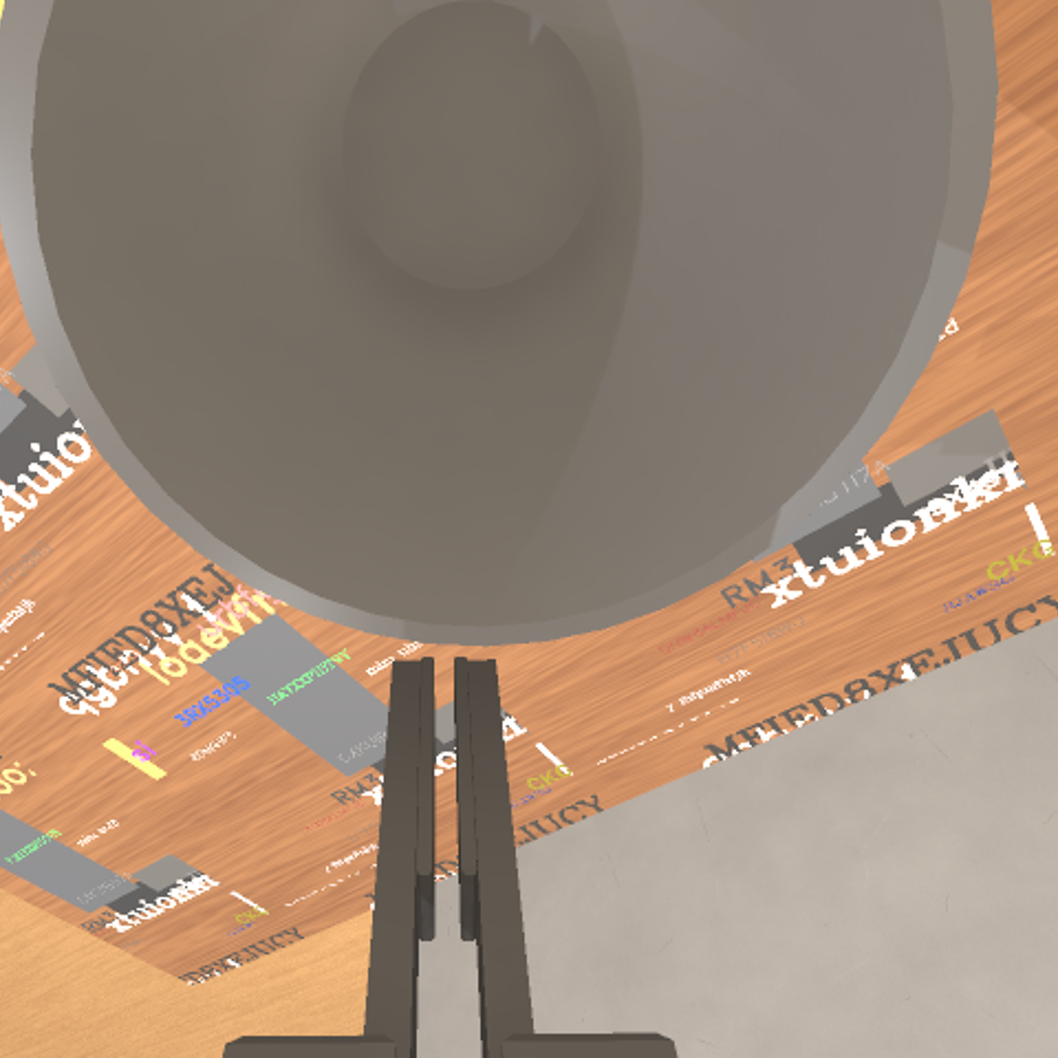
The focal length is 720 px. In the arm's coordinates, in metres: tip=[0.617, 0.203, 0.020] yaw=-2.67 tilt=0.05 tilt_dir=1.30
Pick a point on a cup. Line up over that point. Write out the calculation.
Cup: at (488, 278)
Where the gripper would land: (451, 449)
Error right in the image ≈ 0.008 m
Error up in the image ≈ 0.043 m
Image right, in the arm's axes = (cos(yaw), sin(yaw)) = (cos(-2.67), sin(-2.67)) = (-0.891, -0.454)
Image up, in the arm's axes = (-sin(yaw), cos(yaw)) = (0.454, -0.891)
Move = error right × image right + error up × image up = 0.008 × (-0.891, -0.454) + 0.043 × (0.454, -0.891) = (0.012, -0.042) m
Goal = tip + move = (0.617, 0.203) + (0.012, -0.042) = (0.629, 0.161) m
Distance to move = √(0.012² + (-0.042)²) = 0.044 m
Lined up before moving (within 0.02 m)? 0.044 ≥ 0.02, so no
